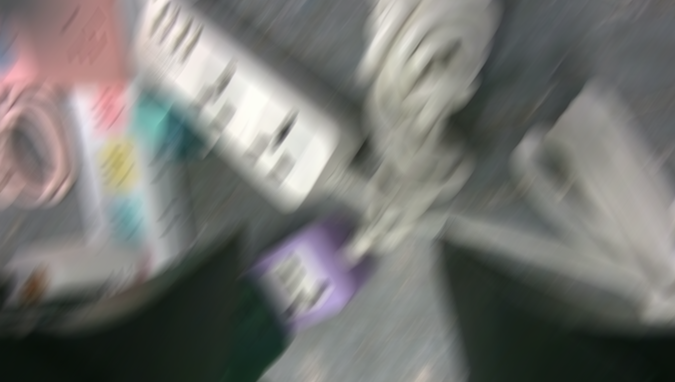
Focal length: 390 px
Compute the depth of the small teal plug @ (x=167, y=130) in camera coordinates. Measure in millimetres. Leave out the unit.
240
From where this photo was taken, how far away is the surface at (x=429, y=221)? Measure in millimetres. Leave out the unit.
179
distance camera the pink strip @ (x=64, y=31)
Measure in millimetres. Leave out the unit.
224
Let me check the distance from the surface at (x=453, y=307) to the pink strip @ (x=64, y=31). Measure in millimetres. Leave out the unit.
254
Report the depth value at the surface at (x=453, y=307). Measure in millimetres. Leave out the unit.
126
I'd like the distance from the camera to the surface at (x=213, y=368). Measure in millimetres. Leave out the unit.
114
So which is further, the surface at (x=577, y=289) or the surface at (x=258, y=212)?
surface at (x=258, y=212)
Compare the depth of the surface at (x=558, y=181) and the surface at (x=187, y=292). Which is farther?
surface at (x=558, y=181)
